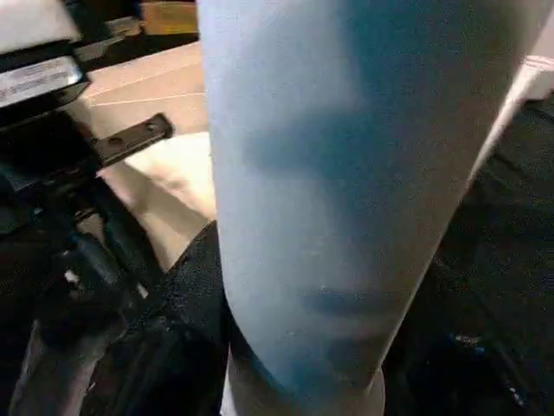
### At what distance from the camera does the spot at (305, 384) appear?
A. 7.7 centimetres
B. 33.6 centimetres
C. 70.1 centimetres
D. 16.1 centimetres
A

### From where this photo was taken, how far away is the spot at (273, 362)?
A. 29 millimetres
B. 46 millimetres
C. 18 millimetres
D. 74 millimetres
D

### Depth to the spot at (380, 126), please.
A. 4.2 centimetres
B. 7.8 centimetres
A

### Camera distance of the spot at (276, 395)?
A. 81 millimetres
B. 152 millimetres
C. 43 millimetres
A

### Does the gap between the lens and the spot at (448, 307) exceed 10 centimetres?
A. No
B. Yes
A

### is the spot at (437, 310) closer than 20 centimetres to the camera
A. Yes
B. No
A

